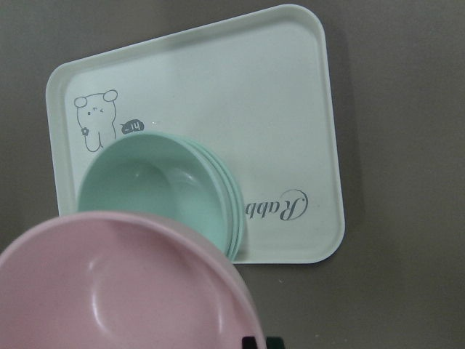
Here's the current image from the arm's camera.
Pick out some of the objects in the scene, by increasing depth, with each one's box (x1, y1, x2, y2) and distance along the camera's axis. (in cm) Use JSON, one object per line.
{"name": "green bowl", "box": [187, 140, 245, 260], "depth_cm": 27.9}
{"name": "green bowl", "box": [78, 132, 233, 254], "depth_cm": 30.4}
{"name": "white tray", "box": [46, 5, 344, 263], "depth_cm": 30.7}

